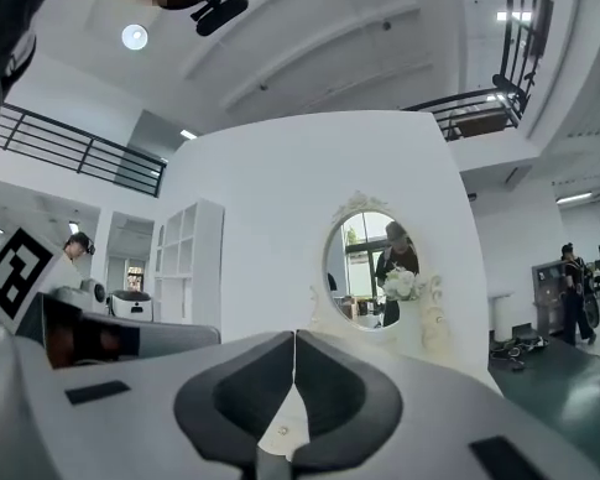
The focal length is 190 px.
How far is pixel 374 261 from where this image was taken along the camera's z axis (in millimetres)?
809

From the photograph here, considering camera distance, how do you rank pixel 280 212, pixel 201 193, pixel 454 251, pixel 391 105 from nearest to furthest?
pixel 454 251, pixel 280 212, pixel 201 193, pixel 391 105

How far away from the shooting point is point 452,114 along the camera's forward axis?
6.328ft

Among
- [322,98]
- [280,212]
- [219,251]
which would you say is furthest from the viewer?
[322,98]

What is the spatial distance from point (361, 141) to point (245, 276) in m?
1.099

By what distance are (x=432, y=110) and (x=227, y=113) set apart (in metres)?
4.617

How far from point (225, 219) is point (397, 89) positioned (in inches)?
194.69

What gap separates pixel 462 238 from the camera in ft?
2.005

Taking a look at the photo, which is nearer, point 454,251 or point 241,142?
point 454,251

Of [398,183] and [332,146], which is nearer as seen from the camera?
[398,183]

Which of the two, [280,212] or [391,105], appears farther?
[391,105]

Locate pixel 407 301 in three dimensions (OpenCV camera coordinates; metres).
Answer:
(0.399, 0.226, 0.616)

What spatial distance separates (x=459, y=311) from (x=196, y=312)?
150.1cm

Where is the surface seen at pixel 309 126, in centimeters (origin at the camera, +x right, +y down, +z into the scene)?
(6.8, -77.9, 116.9)

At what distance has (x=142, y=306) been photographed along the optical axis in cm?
188.2

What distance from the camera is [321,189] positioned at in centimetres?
101.8

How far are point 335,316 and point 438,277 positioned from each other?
0.478 meters

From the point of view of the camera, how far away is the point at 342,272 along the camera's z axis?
88.0 cm

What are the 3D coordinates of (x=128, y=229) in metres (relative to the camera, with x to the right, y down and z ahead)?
(-3.897, -0.252, 3.334)

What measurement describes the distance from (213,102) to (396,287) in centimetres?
540.7

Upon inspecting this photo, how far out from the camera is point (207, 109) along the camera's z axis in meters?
3.897

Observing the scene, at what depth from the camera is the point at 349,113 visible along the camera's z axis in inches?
40.23

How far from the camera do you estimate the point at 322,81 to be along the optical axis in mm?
3639
